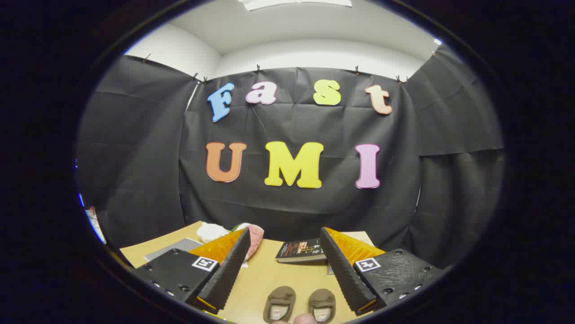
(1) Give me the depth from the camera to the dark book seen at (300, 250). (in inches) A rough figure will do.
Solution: 21 inches.
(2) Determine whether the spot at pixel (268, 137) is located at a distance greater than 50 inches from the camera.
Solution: No.
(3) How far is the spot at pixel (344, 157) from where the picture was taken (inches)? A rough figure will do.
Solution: 33 inches.
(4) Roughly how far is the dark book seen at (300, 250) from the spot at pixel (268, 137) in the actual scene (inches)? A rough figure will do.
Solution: 30 inches.
